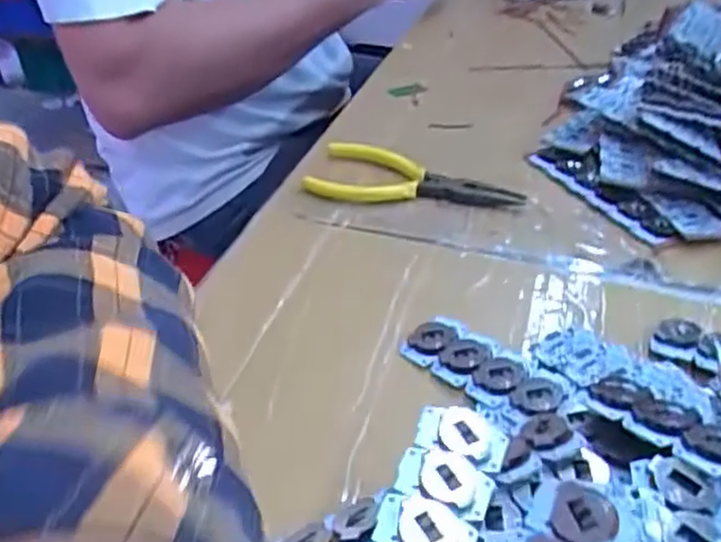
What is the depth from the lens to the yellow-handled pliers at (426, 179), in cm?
41.3
